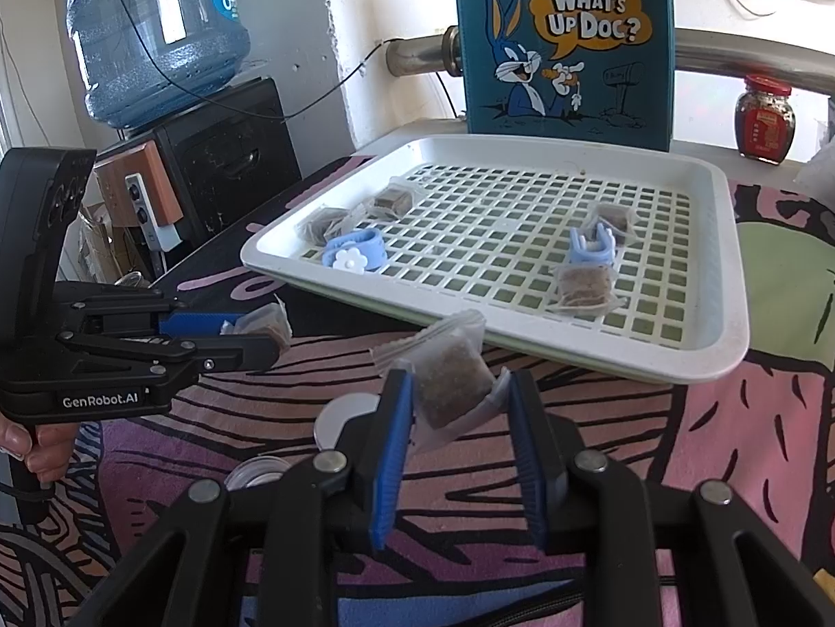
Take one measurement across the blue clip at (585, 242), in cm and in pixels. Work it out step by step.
Actual size ≈ 2.7 cm
Edges: (569, 242), (614, 243)
Size in pixels = √((614 − 569)² + (243 − 242)²) = 45 px
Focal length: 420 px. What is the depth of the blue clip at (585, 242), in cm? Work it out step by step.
Depth = focal length × actual size ÷ size in pixels = 420 × 2.7 ÷ 45 = 25.2 cm
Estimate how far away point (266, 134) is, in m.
0.53
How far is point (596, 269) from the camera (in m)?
0.21
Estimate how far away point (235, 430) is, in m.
0.19
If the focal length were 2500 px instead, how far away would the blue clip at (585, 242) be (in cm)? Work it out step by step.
Depth = focal length × actual size ÷ size in pixels = 2500 × 2.7 ÷ 45 = 150.0 cm
